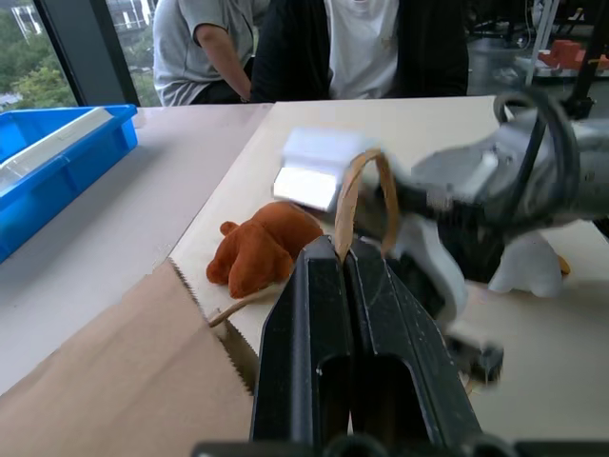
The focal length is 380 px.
est. distance pixel [97, 215] to pixel [45, 230] (centimeters)	5.6
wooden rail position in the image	not in frame
depth at pixel [225, 255] (centimeters)	30.5
